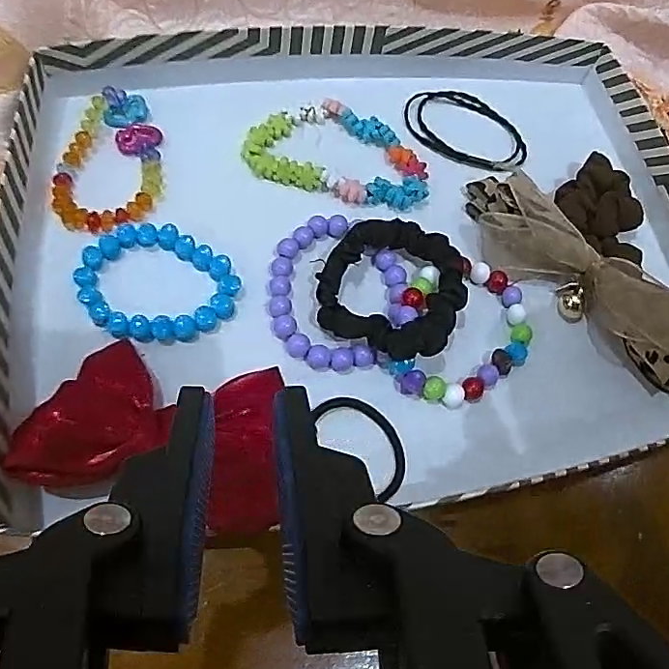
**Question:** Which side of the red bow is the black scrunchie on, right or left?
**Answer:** right

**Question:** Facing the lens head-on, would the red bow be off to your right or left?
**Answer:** right

